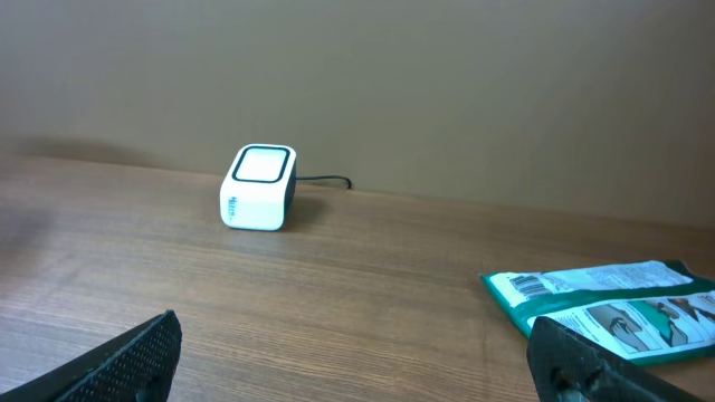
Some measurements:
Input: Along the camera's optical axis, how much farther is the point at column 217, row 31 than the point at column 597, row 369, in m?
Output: Around 0.504 m.
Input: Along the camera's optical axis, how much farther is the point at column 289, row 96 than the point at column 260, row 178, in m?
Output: Around 0.096 m.
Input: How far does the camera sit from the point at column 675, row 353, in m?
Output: Around 0.320 m.
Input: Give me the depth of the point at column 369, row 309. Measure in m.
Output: Around 0.372 m.
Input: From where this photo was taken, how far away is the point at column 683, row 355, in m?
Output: Around 0.323 m.
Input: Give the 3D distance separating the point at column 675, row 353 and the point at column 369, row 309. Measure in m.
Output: Around 0.276 m.
